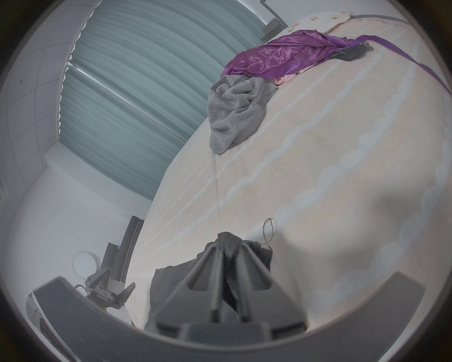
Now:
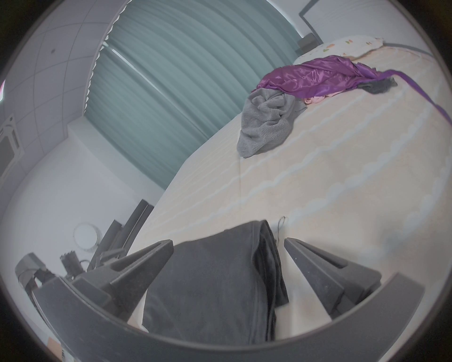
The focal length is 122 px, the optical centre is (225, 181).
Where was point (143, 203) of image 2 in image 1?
[134, 219]
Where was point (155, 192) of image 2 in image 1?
[145, 206]
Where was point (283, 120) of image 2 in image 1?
[253, 105]
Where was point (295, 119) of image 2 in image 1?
[267, 102]
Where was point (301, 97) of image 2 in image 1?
[270, 78]
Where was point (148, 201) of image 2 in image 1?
[139, 217]
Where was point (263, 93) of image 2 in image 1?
[227, 80]
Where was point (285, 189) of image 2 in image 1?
[266, 184]
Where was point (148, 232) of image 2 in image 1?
[140, 251]
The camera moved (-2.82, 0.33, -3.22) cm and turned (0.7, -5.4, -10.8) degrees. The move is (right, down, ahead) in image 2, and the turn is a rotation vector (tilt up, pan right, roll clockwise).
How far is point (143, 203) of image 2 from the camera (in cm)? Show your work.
In image 1: (134, 219)
Lens distortion: too large to triangulate
Estimated depth: about 210.1 cm
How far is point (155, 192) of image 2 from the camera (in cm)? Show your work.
In image 1: (145, 206)
Lens distortion: too large to triangulate
Estimated depth: about 236.6 cm
